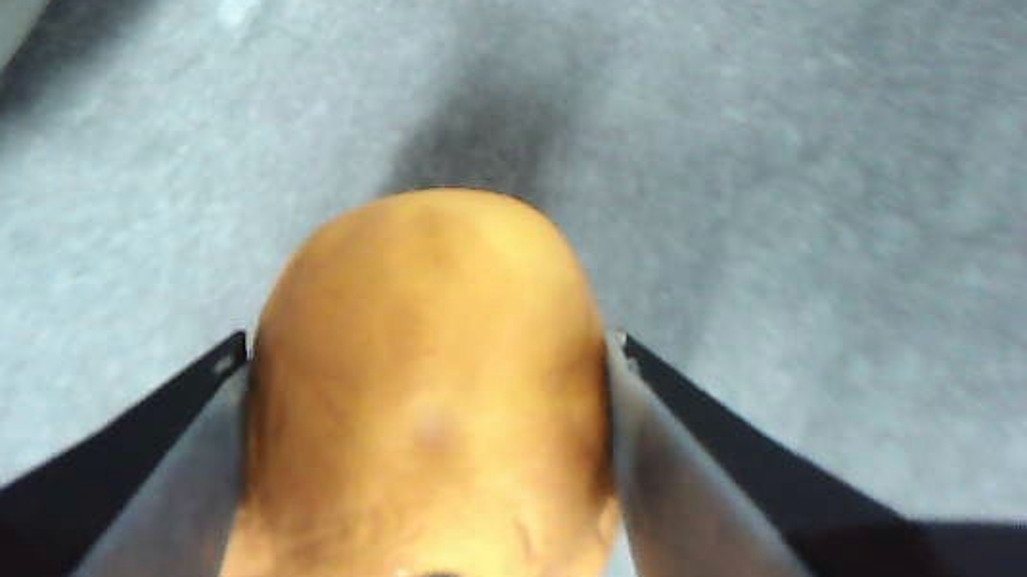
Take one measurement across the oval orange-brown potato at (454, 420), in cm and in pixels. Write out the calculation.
True span ≈ 5.0 cm
Edges: (248, 420), (608, 420)
Span in the image = 608 - 248 = 360 px
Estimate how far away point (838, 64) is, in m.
0.16
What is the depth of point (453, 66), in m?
0.17
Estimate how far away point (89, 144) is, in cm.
17.9
